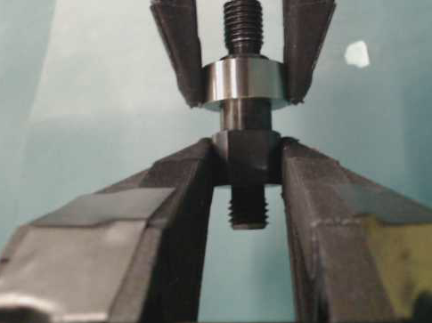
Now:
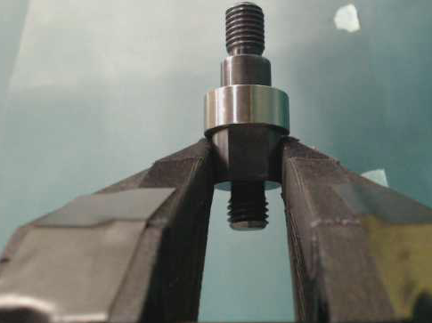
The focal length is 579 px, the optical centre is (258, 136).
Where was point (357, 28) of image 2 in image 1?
[367, 63]
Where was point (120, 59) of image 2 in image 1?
[137, 91]
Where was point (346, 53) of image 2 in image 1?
[356, 88]
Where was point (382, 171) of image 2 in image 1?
hidden
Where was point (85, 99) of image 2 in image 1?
[103, 129]
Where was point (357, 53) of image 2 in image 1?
[367, 88]
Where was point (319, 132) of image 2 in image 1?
hidden
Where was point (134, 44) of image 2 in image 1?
[150, 76]
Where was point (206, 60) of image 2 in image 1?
hidden
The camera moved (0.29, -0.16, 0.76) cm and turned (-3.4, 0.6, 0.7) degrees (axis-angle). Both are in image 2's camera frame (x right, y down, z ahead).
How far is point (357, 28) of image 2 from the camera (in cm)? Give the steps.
Match in image 1: (367, 63)
Lens distortion: small
With the camera's turn undone = (367, 63) rotated by (3.4, -0.6, -0.7) degrees = (361, 27)
Shift in x = 361 - 357 = 4 px, too small to triangulate
Depth by eye: about 28.0 cm
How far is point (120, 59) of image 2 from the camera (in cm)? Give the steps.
Match in image 1: (137, 91)
Lens distortion: small
With the camera's turn undone = (137, 91) rotated by (3.4, -0.6, -0.7) degrees = (129, 58)
Shift in x = 129 - 120 = 9 px, too small to triangulate
Depth by eye: about 29.9 cm
